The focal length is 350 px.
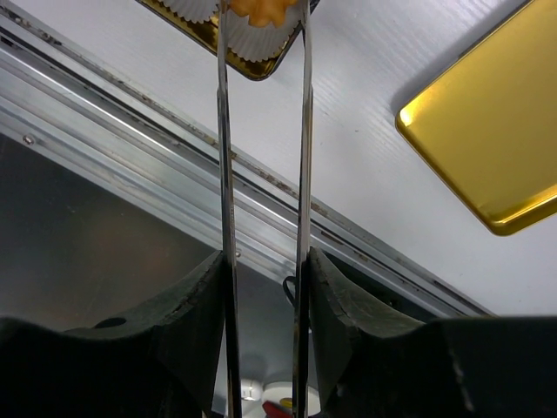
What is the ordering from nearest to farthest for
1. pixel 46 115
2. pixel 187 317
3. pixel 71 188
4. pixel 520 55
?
pixel 187 317
pixel 520 55
pixel 46 115
pixel 71 188

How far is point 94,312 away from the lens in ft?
1.73

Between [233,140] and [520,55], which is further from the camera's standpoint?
[233,140]

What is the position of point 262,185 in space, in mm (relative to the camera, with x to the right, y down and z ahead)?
(-18, -26, 345)

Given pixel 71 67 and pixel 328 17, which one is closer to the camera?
pixel 328 17

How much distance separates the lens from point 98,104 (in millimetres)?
312

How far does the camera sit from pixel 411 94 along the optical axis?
26.9cm

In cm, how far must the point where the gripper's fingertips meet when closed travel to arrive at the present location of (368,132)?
18.7

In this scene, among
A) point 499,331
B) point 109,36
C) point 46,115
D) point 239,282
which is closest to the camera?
point 499,331

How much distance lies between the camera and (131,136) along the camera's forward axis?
327 mm

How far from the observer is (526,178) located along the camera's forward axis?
0.975 ft

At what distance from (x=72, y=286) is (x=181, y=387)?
1.664 ft

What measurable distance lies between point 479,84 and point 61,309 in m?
0.62

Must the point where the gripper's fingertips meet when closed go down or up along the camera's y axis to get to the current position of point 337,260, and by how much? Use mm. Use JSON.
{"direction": "down", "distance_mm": 37}

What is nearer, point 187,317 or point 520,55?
point 187,317

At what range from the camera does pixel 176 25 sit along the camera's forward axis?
0.22m

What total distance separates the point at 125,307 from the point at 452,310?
45.1 cm

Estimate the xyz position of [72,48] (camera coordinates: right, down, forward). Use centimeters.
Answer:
(-17.1, -13.5, 28.1)

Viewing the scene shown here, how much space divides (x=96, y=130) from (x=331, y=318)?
327 millimetres

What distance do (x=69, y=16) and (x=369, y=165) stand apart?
10.76 inches

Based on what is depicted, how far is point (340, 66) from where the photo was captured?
0.864ft

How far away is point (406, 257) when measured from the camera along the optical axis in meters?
0.38

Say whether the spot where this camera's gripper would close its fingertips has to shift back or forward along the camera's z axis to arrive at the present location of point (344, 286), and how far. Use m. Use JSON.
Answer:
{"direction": "back", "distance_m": 0.051}

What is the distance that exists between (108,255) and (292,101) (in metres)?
0.31

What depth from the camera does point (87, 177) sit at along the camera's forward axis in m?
0.36

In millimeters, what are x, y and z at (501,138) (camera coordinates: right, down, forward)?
(182, -60, 279)

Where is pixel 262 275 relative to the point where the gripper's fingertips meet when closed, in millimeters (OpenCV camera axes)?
(-17, 60, 277)
